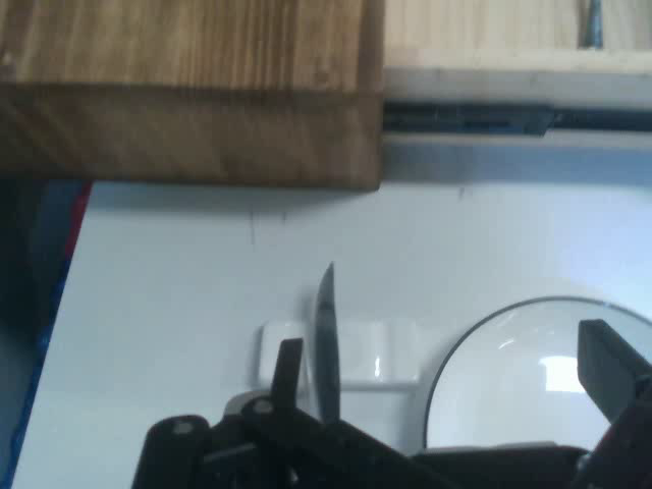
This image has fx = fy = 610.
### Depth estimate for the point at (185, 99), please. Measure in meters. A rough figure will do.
0.35 meters

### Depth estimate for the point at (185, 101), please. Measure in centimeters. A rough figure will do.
35 centimeters

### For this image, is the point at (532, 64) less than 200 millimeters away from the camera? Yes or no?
no

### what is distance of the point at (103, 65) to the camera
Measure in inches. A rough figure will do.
13 inches

